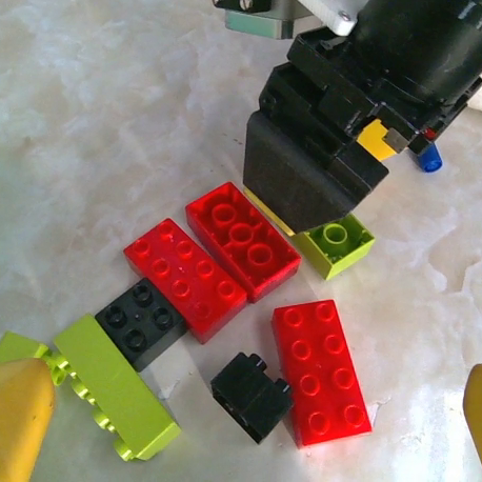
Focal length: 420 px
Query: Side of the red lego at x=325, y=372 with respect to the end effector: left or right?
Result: right
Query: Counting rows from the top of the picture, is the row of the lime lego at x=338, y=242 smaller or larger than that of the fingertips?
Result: smaller
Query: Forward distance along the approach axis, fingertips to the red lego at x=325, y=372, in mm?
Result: approx. 74 millimetres
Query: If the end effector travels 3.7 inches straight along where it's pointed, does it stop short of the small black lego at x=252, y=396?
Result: no
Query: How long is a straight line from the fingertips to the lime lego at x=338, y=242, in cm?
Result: approx. 14.1 centimetres
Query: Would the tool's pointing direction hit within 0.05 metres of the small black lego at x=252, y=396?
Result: no
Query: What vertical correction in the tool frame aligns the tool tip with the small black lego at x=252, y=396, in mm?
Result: 66 millimetres down
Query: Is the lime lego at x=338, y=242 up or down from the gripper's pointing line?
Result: down
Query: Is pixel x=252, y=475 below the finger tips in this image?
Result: yes
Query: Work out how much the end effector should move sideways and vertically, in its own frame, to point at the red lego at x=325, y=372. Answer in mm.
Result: 31 millimetres right; 69 millimetres down
